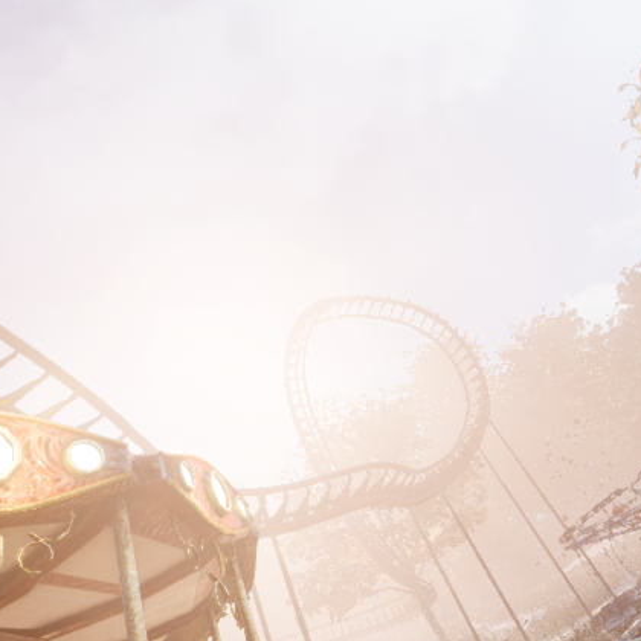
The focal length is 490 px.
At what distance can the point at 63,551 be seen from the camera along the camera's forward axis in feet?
12.5

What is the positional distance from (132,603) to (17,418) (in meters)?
1.32

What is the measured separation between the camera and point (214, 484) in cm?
454

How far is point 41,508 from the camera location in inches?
121

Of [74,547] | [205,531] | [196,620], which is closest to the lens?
[74,547]

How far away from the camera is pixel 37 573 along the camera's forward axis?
9.71 feet

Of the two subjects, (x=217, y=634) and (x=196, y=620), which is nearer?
(x=217, y=634)

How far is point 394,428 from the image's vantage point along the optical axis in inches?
1552

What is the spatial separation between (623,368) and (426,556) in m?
53.4

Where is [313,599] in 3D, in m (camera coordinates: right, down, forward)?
(-0.07, 17.58, 33.87)

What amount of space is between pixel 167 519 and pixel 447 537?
1481 inches

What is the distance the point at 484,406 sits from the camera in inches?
1257

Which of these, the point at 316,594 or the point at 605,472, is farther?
the point at 605,472

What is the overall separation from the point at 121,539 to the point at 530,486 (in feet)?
258

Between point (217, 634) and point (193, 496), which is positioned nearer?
point (193, 496)

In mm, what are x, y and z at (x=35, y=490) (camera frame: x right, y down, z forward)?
(-1581, 934, 3084)

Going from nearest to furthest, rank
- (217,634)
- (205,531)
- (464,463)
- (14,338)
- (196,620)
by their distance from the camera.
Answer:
(205,531) → (217,634) → (196,620) → (14,338) → (464,463)

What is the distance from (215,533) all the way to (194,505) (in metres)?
0.47

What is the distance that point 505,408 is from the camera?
77420mm

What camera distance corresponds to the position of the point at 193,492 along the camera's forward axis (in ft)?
13.7

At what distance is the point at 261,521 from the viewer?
752 inches

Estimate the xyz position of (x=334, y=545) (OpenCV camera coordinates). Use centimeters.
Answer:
(132, 1470, 3454)

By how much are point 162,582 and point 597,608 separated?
43104 mm
